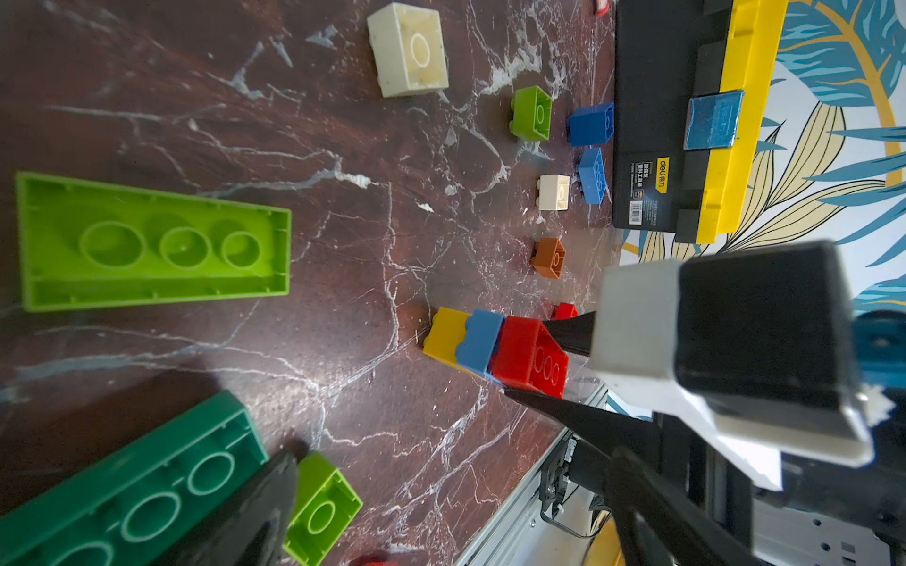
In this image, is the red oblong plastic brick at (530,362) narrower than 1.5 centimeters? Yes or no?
no

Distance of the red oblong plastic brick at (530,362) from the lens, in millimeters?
157

